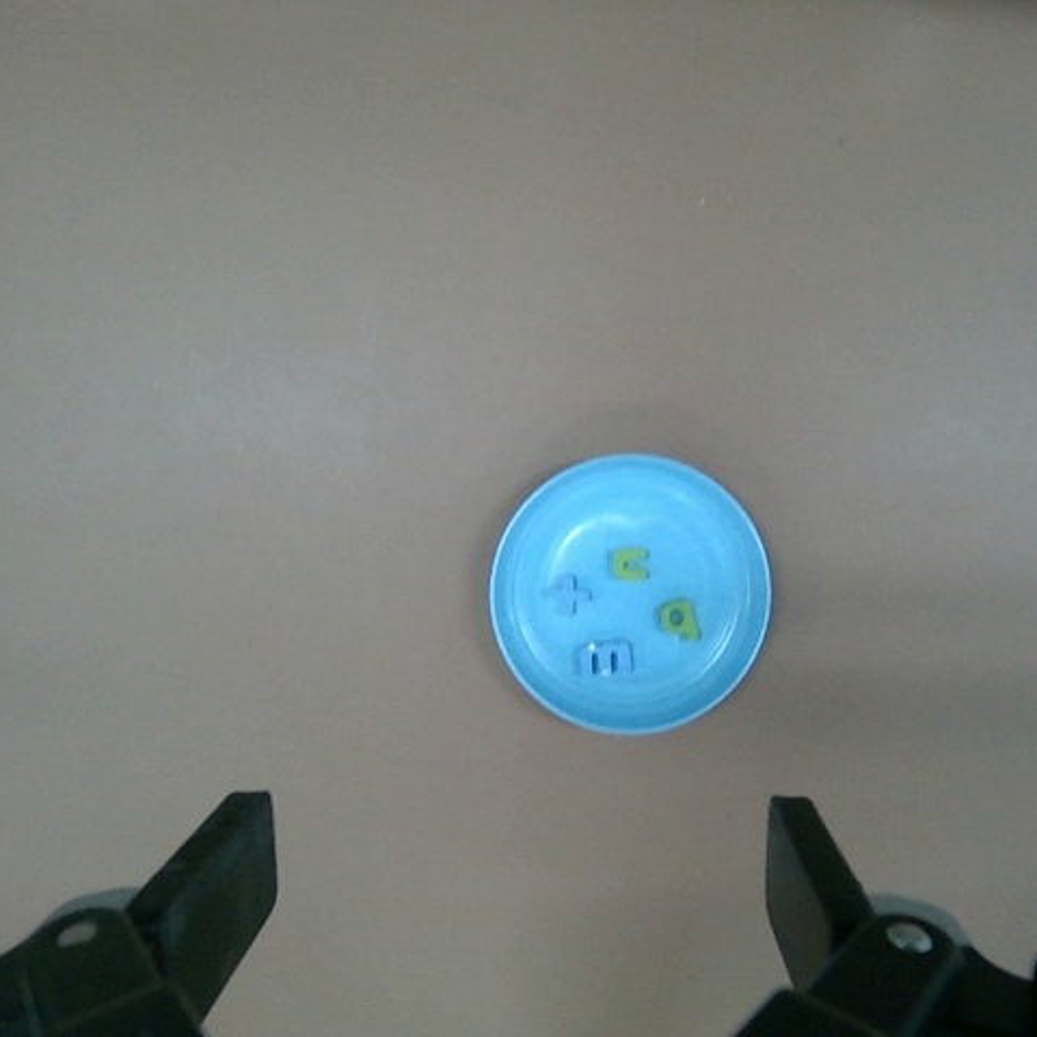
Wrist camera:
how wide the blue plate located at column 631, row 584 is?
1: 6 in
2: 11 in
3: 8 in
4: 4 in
3
